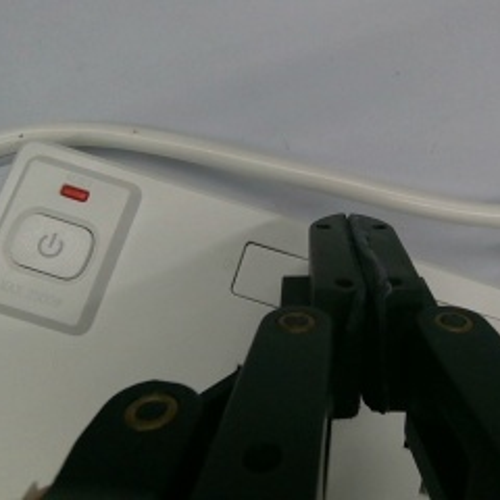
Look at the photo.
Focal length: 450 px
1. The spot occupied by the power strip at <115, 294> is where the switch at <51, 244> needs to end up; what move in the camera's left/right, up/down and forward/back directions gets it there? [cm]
right: 1.5 cm; down: 1.2 cm; forward: 0.1 cm
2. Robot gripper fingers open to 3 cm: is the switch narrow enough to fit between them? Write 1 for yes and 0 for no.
1
